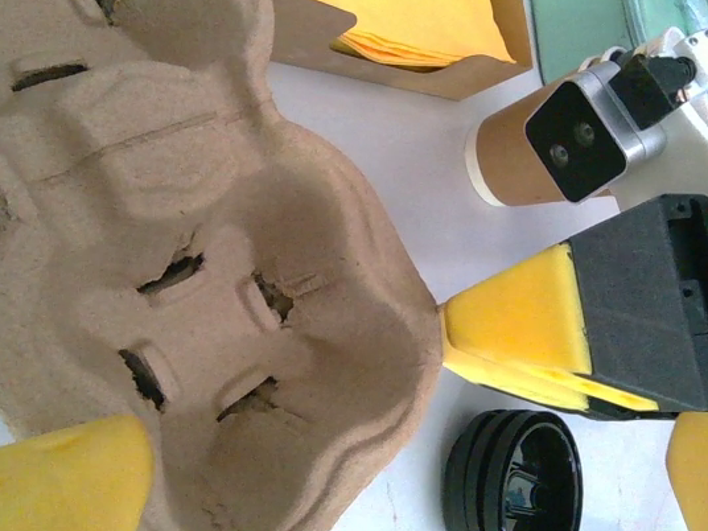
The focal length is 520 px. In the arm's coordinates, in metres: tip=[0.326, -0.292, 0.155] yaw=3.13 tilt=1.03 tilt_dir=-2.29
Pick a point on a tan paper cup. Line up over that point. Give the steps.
Tan paper cup: pixel (503, 164)
Spot straight below the gripper: (245, 427)
Error right in the image ≈ 0.195 m
Error up in the image ≈ 0.146 m
Image right, in the arm's axes = (cos(yaw), sin(yaw)) = (cos(3.13), sin(3.13)) = (-1.000, 0.012)
Image up, in the arm's axes = (-sin(yaw), cos(yaw)) = (-0.012, -1.000)
Move = error right * image right + error up * image up = 0.195 * (-1.000, 0.012) + 0.146 * (-0.012, -1.000) = (-0.197, -0.144) m
Target = tip + move = (0.326, -0.292) + (-0.197, -0.144) = (0.129, -0.436) m
Length of the move = sqrt((-0.197)^2 + (-0.144)^2) = 0.244 m
Lined up before the move (within 0.02 m)? 0.244 >= 0.02, so no
